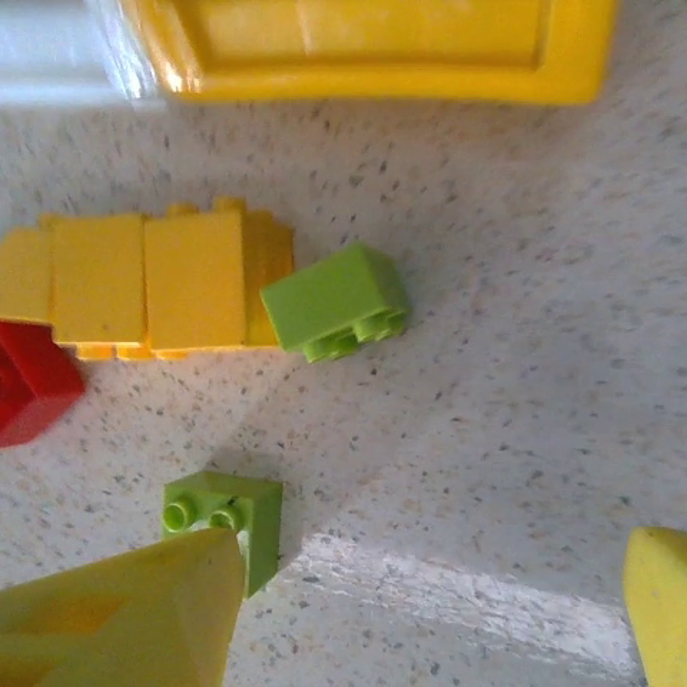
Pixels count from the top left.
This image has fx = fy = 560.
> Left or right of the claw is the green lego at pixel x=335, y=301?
It's left for the green lego at pixel x=335, y=301.
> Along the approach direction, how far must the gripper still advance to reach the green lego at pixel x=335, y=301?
7.0 centimeters from the fingertips.
